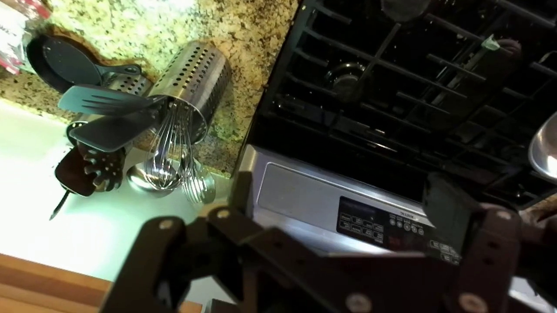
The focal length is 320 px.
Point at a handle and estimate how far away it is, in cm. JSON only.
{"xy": [132, 68], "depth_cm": 69.7}
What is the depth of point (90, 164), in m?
0.532
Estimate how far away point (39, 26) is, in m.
0.643
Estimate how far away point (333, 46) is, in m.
0.593
